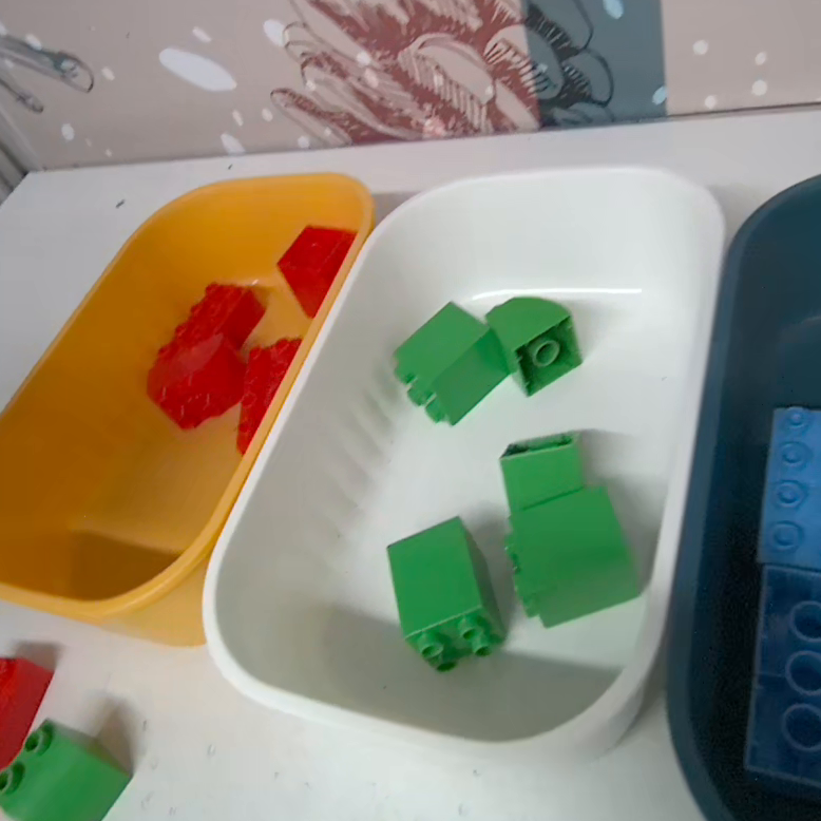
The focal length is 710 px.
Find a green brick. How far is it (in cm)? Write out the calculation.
Pixel: (447, 612)
Opposite edges: (399, 615), (488, 579)
Apparent size = sqrt((488 - 399)^2 + (615 - 579)^2) = 96 px
Physical size: about 3.5 cm
Distance = focal length * physical size / apparent size = 710 * 3.5 / 96 = 25.9 cm
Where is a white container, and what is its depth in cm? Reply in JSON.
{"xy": [610, 239], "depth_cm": 33.7}
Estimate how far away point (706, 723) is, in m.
0.209
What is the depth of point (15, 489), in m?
0.355
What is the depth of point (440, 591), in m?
0.261
